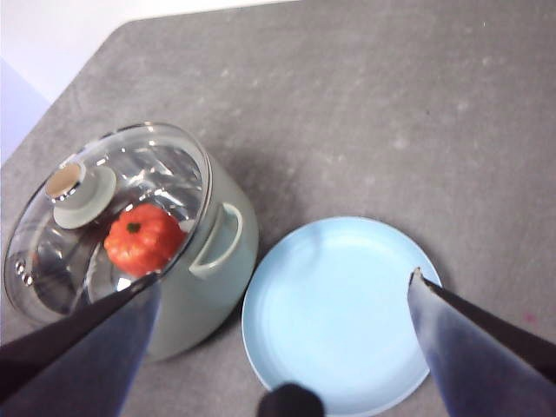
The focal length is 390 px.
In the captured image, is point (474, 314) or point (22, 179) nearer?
point (474, 314)

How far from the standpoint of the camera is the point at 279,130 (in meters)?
0.569

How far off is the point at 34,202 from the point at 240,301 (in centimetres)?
25.4

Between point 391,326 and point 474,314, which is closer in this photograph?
point 474,314

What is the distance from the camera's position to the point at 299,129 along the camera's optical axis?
557mm

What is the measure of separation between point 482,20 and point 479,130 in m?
0.200

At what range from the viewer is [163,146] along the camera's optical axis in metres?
0.440

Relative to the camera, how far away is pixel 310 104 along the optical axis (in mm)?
576

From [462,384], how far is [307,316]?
0.317 meters

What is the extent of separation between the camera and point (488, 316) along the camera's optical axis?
100 millimetres

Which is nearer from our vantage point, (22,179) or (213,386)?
(213,386)

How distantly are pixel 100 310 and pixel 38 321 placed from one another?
0.315m

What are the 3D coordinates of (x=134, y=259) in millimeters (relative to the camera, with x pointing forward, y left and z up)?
(401, 154, -53)

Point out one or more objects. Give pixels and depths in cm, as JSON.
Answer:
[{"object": "pumpkin", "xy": [141, 240], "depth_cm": 40.1}]

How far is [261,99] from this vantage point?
621 mm

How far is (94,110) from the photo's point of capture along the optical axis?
0.784 meters

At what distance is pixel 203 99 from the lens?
2.212ft

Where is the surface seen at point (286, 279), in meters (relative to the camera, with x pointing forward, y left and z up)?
(0.435, -0.001, -0.080)
